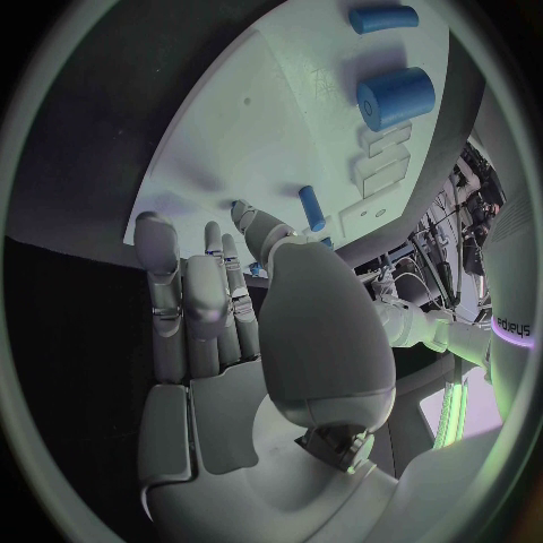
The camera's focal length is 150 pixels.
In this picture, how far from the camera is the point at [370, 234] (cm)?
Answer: 34.9
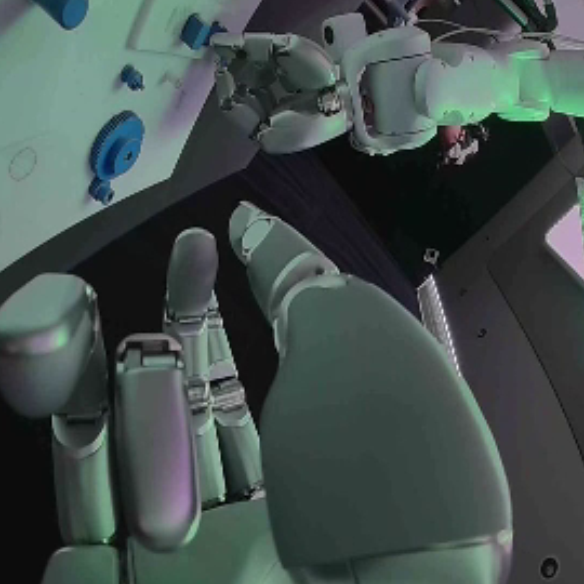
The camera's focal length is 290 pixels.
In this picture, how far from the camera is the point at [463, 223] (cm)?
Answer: 261.3
